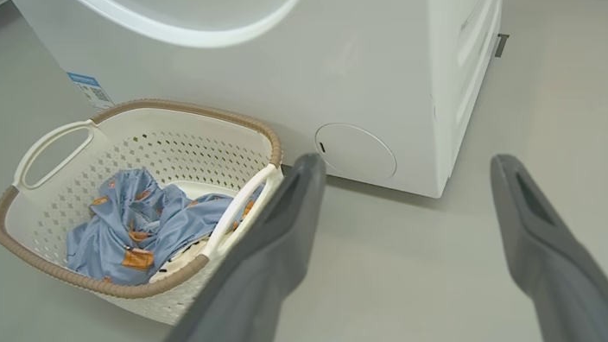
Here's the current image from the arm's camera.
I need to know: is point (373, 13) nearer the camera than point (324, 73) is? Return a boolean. true
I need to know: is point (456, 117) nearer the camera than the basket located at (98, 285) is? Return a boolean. false
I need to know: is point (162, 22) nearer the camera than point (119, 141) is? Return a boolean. true
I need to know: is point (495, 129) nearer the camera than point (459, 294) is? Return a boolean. false
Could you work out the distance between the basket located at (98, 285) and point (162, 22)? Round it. My estimate is 31 cm.
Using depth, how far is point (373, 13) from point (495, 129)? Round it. Around 35 cm.
